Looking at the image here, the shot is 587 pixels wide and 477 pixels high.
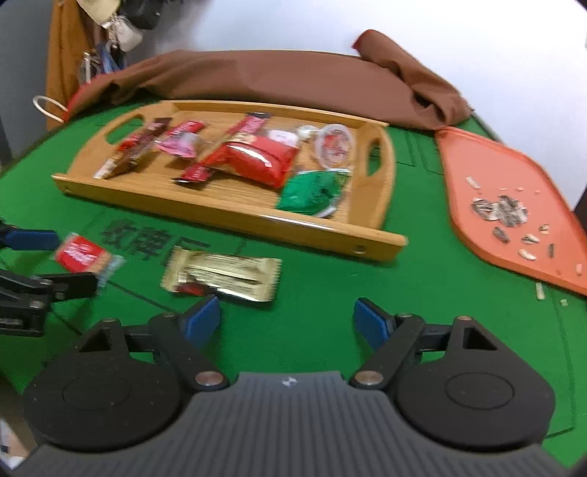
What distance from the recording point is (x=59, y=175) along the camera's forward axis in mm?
232

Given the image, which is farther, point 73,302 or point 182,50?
point 182,50

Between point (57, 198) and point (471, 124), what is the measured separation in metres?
0.827

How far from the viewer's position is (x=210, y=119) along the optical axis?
373 millimetres

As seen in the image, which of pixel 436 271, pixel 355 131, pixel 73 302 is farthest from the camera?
pixel 355 131

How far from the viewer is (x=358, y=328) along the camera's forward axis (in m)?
0.126

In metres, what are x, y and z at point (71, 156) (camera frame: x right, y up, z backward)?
(-0.357, 0.126, -0.327)

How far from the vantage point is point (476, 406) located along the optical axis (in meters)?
0.039

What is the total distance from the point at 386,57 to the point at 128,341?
68.5cm

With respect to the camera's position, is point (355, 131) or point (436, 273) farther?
point (355, 131)

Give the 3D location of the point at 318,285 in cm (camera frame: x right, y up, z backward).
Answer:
(2.0, -3.6, -18.6)

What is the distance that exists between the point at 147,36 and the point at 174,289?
1.313m

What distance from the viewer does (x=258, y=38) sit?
2.706 feet

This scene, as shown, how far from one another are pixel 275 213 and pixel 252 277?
50 millimetres

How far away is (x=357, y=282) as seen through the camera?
0.189 m

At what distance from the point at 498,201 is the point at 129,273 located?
1.323ft

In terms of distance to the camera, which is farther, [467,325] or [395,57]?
[395,57]

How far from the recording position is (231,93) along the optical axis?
455mm

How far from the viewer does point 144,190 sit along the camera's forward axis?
0.210 metres

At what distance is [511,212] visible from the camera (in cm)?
25.2

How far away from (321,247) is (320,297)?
0.131 feet

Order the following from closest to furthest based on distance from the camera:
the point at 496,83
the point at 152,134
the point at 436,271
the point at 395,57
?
the point at 436,271
the point at 152,134
the point at 395,57
the point at 496,83

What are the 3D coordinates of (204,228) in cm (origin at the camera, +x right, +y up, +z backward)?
(-7.1, 0.5, -22.1)
